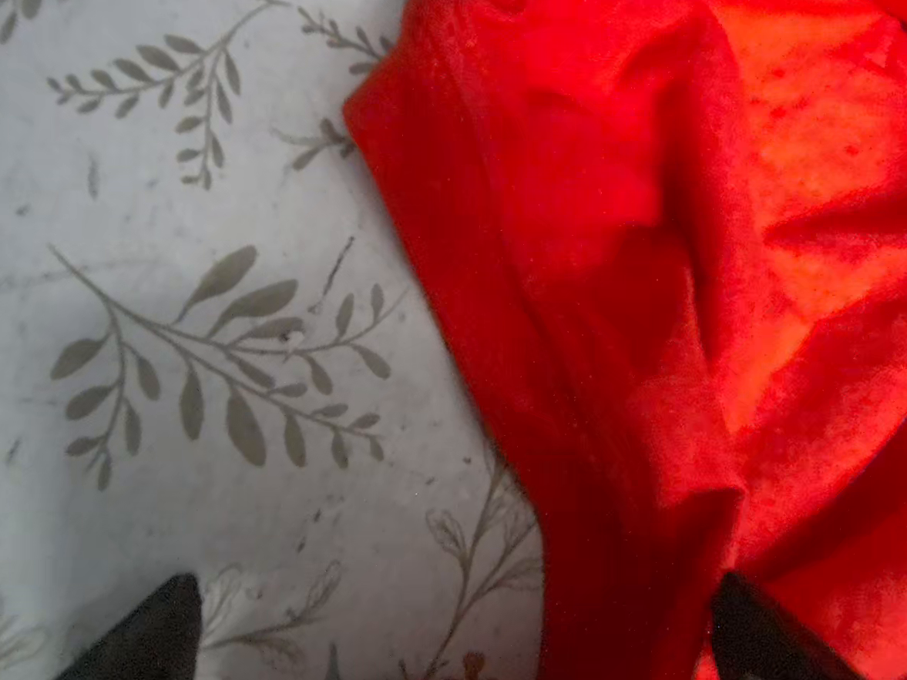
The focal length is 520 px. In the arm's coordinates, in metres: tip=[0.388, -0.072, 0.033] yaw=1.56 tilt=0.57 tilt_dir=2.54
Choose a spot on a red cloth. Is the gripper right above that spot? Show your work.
Red cloth: pixel (784, 174)
Spot straight below the gripper: (418, 558)
Gap right in the image ≈ 0.096 m
Gap up in the image ≈ 0.082 m
Image right, in the arm's axes = (cos(yaw), sin(yaw)) = (cos(1.56), sin(1.56)) = (0.011, 1.000)
Image up, in the arm's axes = (-sin(yaw), cos(yaw)) = (-1.000, 0.011)
Move = gap right · image right + gap up · image up = 0.096 · (0.011, 1.000) + 0.082 · (-1.000, 0.011) = (-0.081, 0.097) m
Goal = tip + move = (0.388, -0.072) + (-0.081, 0.097) = (0.307, 0.025) m
Length of the move = √((-0.081)² + 0.097²) = 0.126 m
Lined up (within 0.02 m)? 0.126 ≥ 0.02, so no
